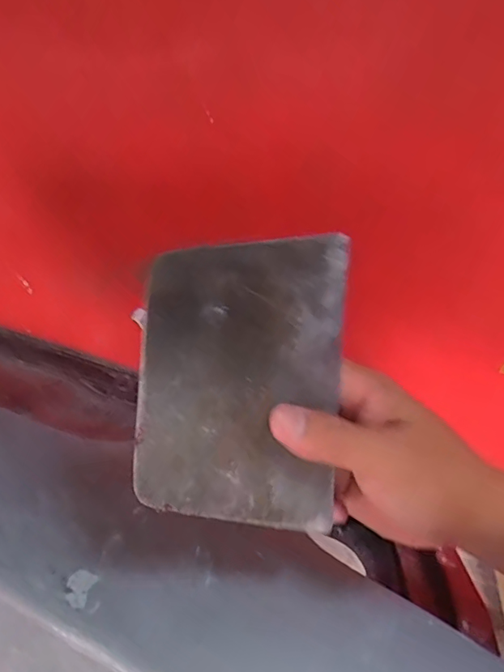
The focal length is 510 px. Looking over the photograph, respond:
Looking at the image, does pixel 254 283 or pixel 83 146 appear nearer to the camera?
pixel 254 283

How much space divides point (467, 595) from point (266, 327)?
23.1 centimetres

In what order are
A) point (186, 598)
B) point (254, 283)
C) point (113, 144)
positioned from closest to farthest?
point (254, 283) → point (186, 598) → point (113, 144)

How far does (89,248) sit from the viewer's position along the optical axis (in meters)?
1.324

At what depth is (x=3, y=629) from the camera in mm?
250

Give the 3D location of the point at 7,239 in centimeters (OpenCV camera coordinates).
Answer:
(-61.2, -24.3, 127.6)

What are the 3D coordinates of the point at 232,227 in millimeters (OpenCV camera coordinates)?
(-50, -274, 1290)

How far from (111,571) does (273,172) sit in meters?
0.903

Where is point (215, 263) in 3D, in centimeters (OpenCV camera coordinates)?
(-1.7, -3.3, 23.4)

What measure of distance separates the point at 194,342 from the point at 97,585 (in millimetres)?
137

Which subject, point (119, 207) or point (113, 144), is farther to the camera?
point (119, 207)

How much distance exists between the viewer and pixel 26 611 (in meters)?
0.249

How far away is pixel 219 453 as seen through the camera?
9.26 inches

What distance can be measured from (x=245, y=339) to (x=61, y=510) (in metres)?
0.151

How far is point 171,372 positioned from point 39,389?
0.391 meters

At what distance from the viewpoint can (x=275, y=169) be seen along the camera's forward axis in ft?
3.366

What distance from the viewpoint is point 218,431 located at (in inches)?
9.25

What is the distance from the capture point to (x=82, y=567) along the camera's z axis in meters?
0.265

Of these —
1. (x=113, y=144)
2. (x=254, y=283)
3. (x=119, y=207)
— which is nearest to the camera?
(x=254, y=283)

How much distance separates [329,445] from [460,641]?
0.487 feet

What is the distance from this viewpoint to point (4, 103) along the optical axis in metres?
1.098

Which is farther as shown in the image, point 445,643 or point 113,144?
point 113,144

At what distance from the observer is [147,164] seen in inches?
44.85
